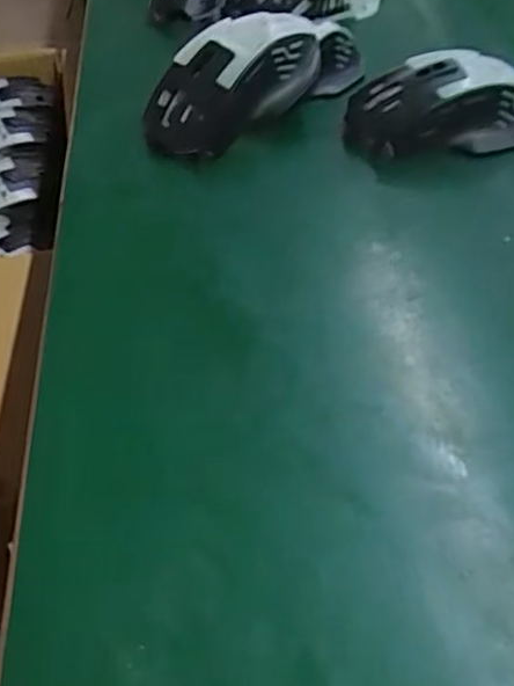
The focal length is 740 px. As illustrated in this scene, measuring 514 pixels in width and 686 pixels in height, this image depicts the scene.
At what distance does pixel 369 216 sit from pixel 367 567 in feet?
0.619

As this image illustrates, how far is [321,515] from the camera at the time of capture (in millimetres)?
270

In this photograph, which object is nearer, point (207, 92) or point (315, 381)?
point (315, 381)

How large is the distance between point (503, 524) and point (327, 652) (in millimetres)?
76

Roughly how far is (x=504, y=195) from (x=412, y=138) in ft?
0.184

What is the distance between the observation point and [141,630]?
0.244m

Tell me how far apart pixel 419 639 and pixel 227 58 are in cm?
30.2

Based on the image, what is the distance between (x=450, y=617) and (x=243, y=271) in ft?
0.586

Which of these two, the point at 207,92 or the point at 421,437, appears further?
the point at 207,92

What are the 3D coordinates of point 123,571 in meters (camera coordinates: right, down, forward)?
(-0.046, 0.079, 0.260)

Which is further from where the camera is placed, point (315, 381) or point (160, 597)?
point (315, 381)

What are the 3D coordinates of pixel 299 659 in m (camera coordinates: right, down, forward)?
(0.013, 0.097, 0.237)

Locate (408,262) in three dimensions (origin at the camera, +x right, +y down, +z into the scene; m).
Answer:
(0.071, -0.038, 0.354)

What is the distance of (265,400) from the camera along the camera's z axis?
0.307 meters

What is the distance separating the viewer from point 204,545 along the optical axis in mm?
266

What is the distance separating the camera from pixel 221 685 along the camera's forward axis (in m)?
0.232

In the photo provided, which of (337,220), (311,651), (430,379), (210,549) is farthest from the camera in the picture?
(337,220)

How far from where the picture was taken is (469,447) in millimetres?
287

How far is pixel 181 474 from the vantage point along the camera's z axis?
0.937 ft

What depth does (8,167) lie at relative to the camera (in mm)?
641

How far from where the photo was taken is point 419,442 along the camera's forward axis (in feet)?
0.941

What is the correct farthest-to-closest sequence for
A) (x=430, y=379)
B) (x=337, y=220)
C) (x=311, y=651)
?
1. (x=337, y=220)
2. (x=430, y=379)
3. (x=311, y=651)

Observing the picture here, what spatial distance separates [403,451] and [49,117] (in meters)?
0.602
